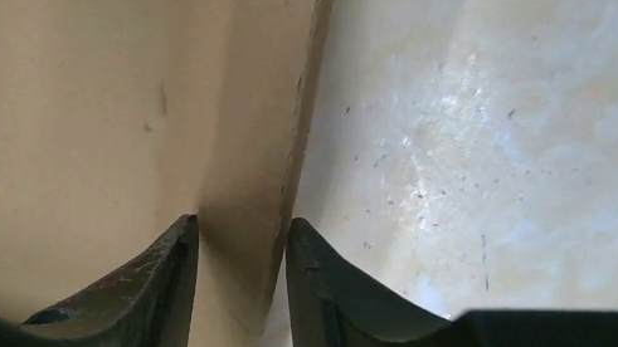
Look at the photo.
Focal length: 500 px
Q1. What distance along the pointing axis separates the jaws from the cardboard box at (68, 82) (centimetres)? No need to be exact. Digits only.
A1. 6

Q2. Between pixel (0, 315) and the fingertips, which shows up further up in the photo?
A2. The fingertips

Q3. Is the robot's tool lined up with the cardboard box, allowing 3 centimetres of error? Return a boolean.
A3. False

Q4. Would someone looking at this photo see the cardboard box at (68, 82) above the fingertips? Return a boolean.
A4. True

